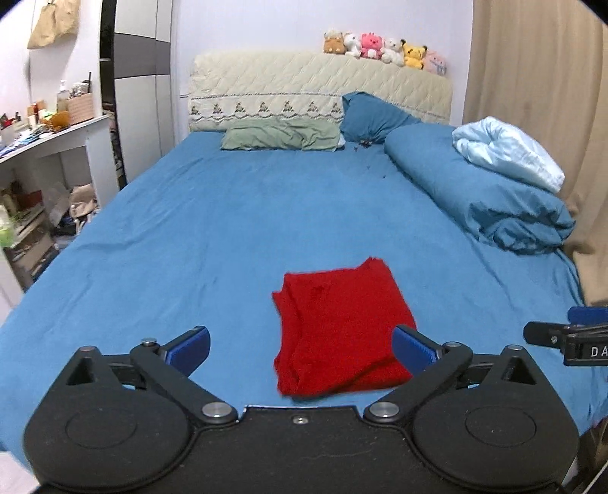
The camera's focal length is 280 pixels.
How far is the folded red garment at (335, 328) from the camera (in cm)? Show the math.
Real size ≈ 22.5 cm
Opposite edges: (280, 336), (414, 318)
Size in the image = √((414 − 280)² + (336 − 318)²) = 135 px
Depth = focal length × real size / size in the image = 280 × 22.5 / 135 = 46.7 cm
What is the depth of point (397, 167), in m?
1.224
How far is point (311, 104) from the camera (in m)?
1.581
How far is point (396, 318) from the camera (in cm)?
44.9
